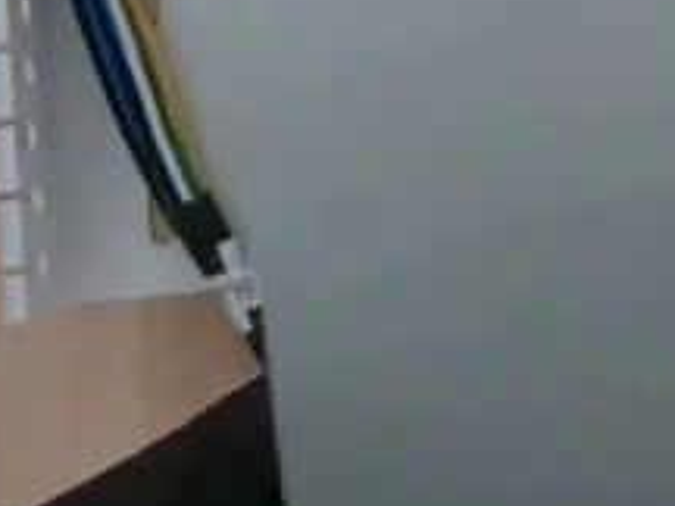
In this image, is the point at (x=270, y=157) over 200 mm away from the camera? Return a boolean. false
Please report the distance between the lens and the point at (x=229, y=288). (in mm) roughly 245 mm
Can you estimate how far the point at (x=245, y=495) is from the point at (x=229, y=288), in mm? roughly 177 mm
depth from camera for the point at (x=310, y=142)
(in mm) roughly 68 mm
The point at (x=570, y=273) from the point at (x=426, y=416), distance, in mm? roughly 13 mm
